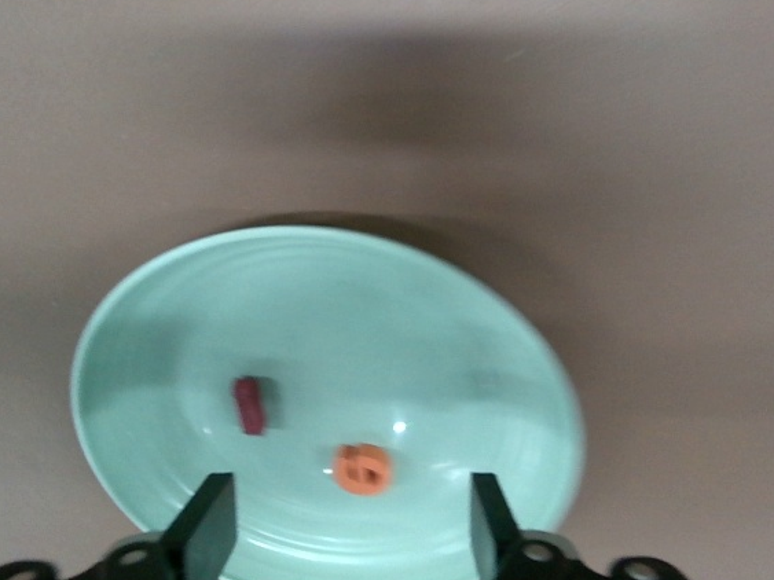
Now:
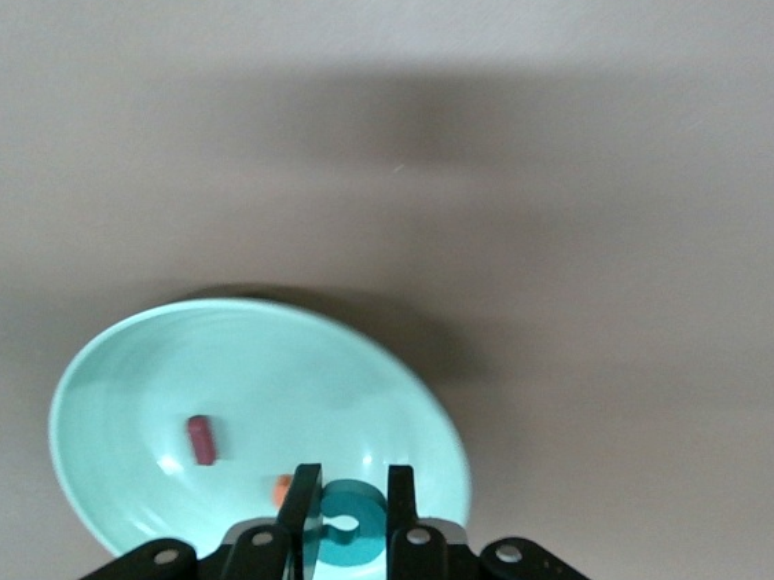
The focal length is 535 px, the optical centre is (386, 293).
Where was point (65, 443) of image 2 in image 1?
[90, 410]
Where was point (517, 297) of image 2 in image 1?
[647, 218]
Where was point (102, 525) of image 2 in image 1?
[136, 506]
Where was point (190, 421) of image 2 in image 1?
[237, 383]
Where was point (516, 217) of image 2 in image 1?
[655, 111]
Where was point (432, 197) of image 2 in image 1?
[548, 87]
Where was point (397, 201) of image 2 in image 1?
[503, 94]
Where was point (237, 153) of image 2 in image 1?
[298, 35]
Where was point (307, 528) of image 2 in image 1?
on the gripper
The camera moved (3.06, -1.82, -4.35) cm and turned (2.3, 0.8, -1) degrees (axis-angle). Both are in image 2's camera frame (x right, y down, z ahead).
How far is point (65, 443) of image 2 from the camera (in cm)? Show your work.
In image 1: (90, 410)
Lens distortion: small
Corrected for the turn = (90, 410) rotated by (-2.3, -0.8, 1) degrees = (75, 428)
Disparity in y = 428 − 443 = -15 px
Pixels from centre = 428 − 293 = 135 px
Depth = (focal length × move down − pixels from centre × move ahead) / disparity = (535 × (-1.82) − 135 × (-4.35)) / (-15) = (-973.7 − (-587.25)) / (-15) = -386.45 / (-15) = 25.8 cm
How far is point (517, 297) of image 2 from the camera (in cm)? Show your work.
In image 1: (647, 218)
Lens distortion: small
Corrected for the turn = (647, 218) rotated by (-2.3, -0.8, 1) degrees = (638, 245)
Disparity in x = 638 − 517 = 121 px
Pixels from centre = 638 − 386 = 252 px
Depth = (focal length × move right − pixels from centre × move ahead) / disparity = (535 × 3.06 − 252 × (-4.35)) / 121 = (1637.1 − (-1096.2)) / 121 = 2733.3 / 121 = 22.6 cm
